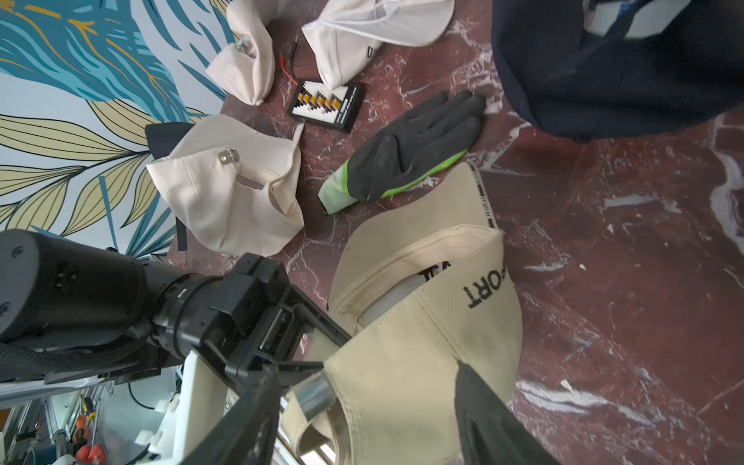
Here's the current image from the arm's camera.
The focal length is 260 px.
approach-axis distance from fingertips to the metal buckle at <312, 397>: 1.0in.
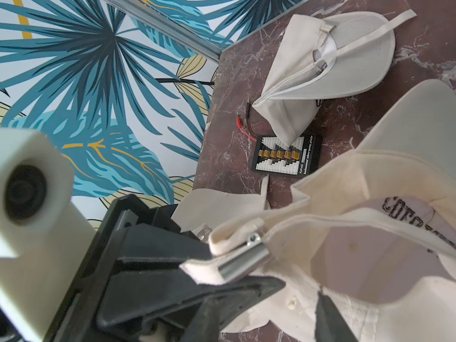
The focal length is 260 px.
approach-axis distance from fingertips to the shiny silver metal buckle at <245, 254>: 0.8in.
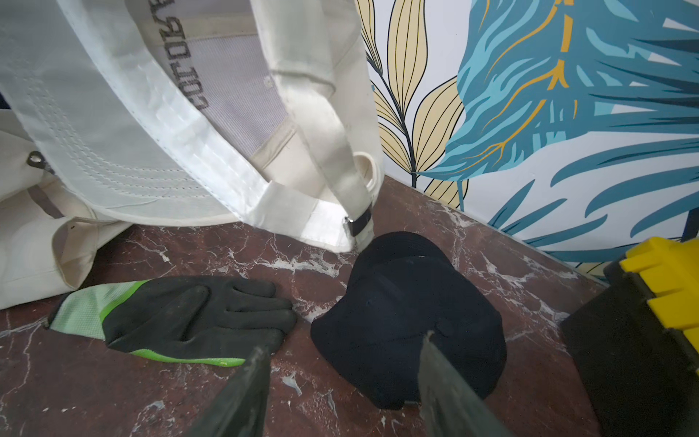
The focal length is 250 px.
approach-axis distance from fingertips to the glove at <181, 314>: 5.3in.
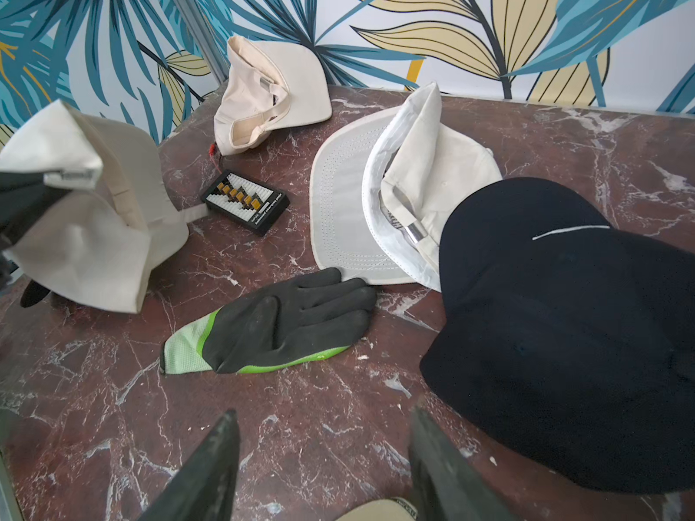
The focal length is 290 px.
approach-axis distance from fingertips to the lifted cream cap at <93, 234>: 9.3in.
